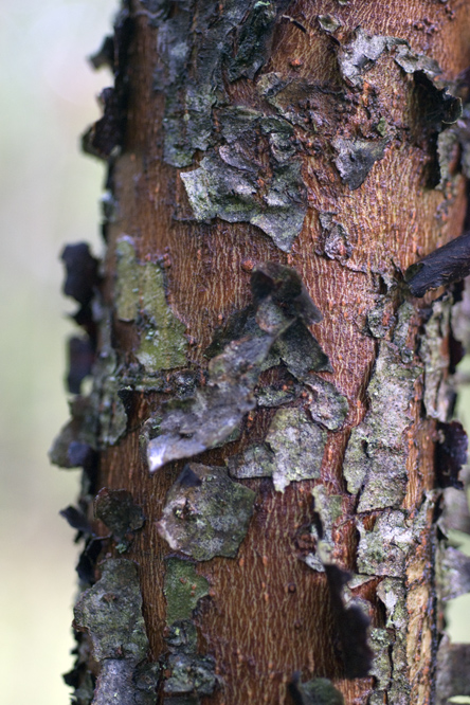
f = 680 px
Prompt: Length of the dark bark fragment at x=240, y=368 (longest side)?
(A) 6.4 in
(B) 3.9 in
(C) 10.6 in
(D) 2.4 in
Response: (D) 2.4 in

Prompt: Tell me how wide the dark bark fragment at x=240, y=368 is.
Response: 0.9 in.

